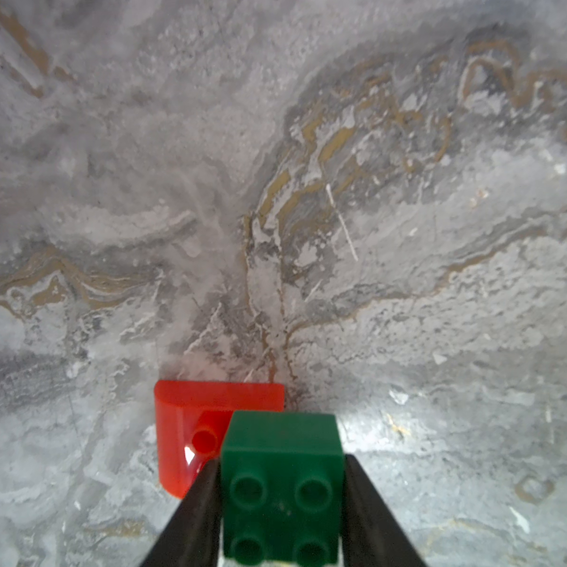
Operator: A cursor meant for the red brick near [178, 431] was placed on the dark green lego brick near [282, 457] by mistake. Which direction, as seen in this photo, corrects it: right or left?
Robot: Left
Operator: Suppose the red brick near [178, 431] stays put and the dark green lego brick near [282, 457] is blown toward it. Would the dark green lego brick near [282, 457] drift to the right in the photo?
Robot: No
